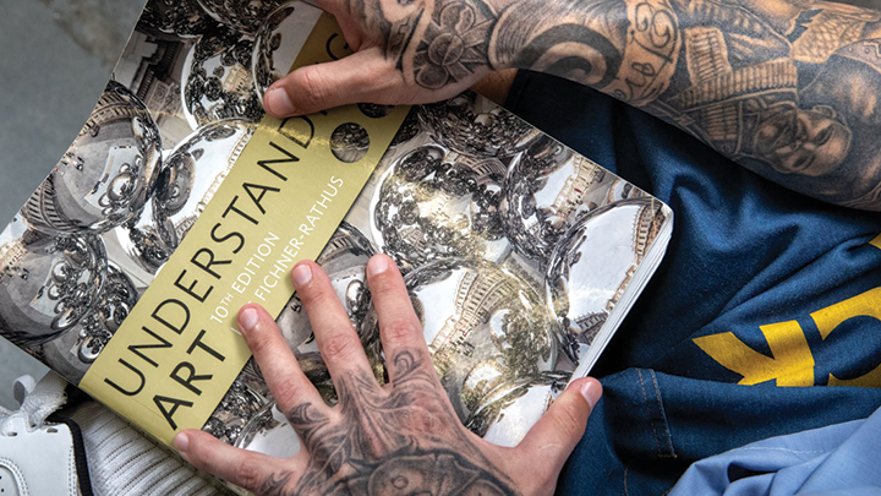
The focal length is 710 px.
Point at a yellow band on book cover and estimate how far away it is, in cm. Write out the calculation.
Position in the image: (237, 260)
Edge pixels: (127, 418), (340, 36)
Size in pixels = √((340 − 127)² + (418 − 36)²) = 437 px
Physical size ≈ 20.5 cm
Distance from the camera = focal length × physical size ÷ size in pixels = 710 × 20.5 ÷ 437 = 33.3 cm
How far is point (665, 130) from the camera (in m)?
0.374
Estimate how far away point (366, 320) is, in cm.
34.4
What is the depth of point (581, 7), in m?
0.341
